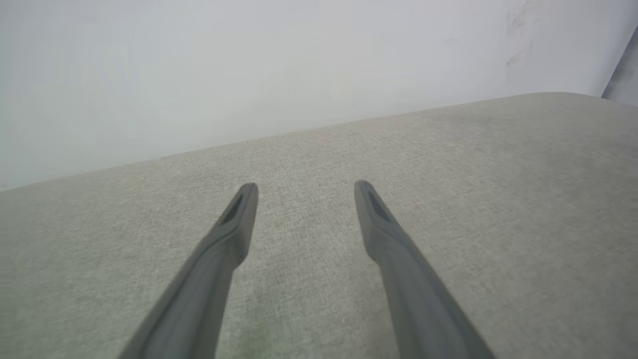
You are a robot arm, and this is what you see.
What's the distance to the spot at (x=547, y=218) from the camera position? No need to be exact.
16cm
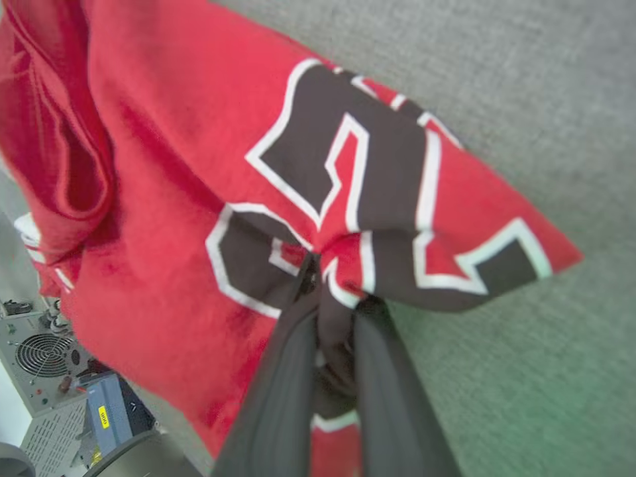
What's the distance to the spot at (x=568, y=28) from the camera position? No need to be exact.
9cm
